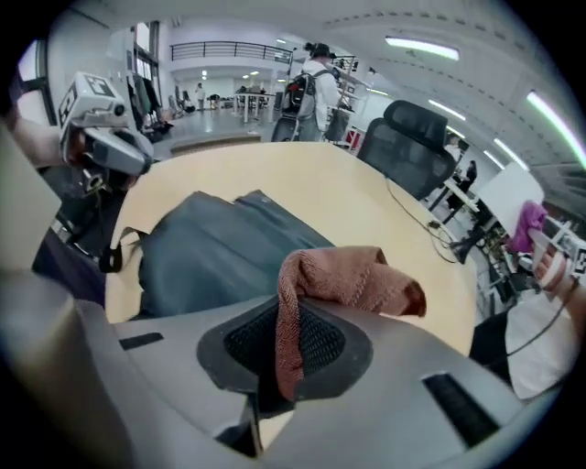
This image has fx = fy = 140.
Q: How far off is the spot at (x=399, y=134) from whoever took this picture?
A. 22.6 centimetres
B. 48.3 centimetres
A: B.
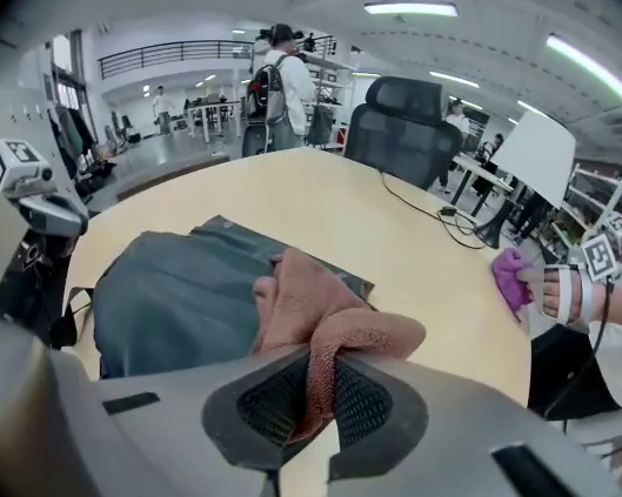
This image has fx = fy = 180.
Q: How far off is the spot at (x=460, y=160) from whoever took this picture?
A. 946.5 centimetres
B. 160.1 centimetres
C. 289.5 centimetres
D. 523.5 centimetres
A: B.
